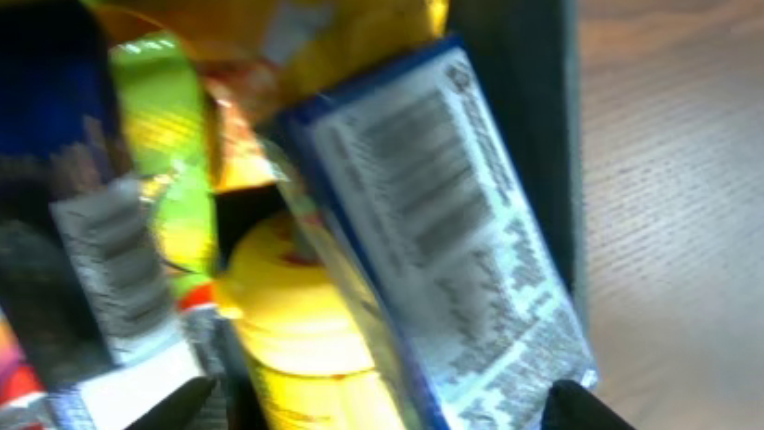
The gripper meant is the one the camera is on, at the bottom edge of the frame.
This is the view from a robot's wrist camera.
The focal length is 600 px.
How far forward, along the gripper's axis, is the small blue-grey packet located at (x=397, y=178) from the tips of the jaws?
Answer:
0.7 in ahead.
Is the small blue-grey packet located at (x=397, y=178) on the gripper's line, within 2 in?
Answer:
yes
